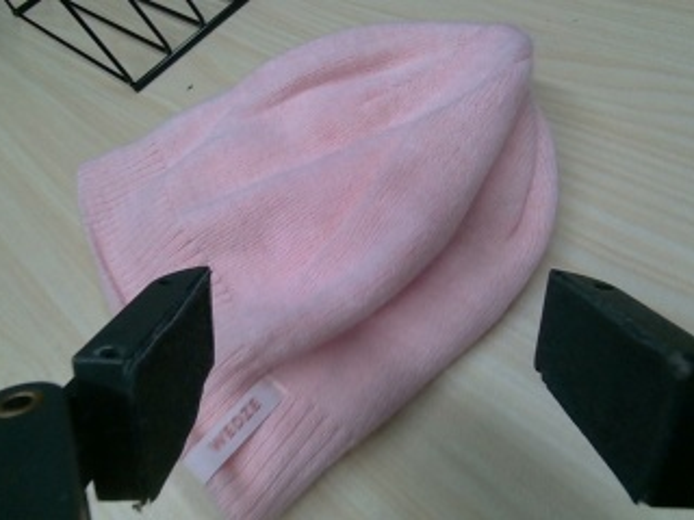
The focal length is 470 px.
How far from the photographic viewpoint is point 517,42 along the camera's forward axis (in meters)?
0.19

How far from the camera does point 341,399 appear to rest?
0.16 meters

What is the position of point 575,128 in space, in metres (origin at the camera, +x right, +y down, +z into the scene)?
(0.104, -0.060, 0.219)

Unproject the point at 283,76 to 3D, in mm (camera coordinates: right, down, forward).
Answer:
(-31, -87, 223)

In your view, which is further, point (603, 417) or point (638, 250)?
point (638, 250)

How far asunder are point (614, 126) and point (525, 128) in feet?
0.18

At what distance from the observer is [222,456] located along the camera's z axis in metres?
0.15

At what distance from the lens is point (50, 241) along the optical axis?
0.25 metres

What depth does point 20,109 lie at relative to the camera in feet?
1.03

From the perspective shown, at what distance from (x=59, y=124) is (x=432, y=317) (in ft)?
0.89

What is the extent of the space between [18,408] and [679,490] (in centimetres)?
9.2

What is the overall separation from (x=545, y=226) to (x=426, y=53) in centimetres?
9.6

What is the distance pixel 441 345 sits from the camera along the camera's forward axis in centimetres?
17.0

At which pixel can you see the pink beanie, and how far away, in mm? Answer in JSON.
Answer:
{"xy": [337, 217], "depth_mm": 185}

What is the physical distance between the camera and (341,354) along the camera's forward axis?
0.17 meters

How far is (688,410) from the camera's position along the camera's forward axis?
0.06 metres

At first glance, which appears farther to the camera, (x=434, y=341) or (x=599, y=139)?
(x=599, y=139)

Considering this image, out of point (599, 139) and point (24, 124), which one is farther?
point (24, 124)
